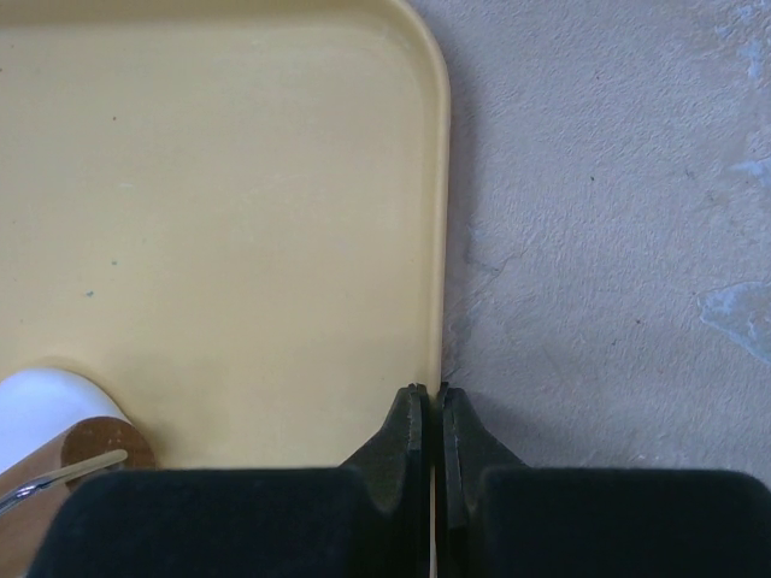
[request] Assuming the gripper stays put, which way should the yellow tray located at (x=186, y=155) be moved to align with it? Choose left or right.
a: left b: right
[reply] b
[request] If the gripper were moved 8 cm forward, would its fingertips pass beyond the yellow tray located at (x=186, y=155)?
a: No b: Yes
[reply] b
